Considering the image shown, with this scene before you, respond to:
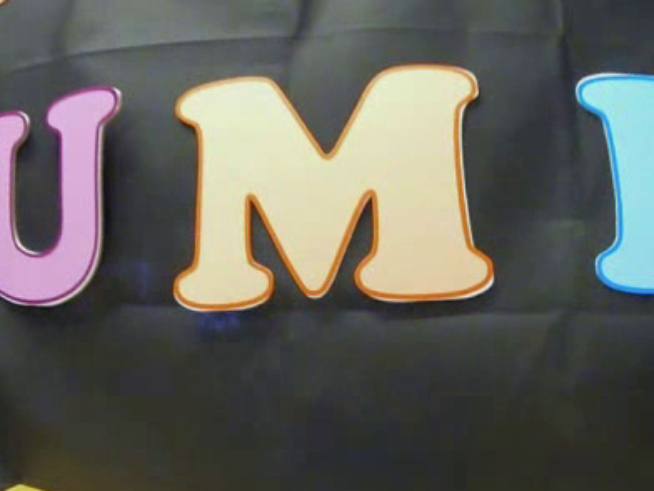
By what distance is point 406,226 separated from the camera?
56.1 cm

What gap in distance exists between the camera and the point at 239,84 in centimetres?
62.2

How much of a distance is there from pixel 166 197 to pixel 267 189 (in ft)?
0.408

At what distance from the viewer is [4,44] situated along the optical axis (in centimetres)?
61.7

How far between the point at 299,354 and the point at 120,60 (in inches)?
19.10

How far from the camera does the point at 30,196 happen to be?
60.6 centimetres

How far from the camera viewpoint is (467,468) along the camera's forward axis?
0.526 metres

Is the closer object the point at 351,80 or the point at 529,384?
the point at 529,384

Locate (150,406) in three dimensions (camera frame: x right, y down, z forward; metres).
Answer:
(-0.221, 0.215, 0.601)

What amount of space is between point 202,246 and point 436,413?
333 millimetres

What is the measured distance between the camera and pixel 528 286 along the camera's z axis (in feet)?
1.740

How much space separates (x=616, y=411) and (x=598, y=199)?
0.887ft

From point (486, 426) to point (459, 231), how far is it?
24.2 cm

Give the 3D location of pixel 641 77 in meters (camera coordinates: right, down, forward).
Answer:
(0.380, -0.255, 0.555)

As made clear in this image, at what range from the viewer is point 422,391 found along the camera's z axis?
54.0 centimetres

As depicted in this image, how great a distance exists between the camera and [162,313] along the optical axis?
0.602 metres

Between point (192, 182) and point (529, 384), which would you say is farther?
point (192, 182)

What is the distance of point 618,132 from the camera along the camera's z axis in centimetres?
54.4

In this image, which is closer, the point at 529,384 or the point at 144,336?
the point at 529,384

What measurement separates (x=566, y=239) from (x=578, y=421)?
228 mm

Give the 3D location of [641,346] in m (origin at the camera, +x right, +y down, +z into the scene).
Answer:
(0.341, 0.116, 0.497)
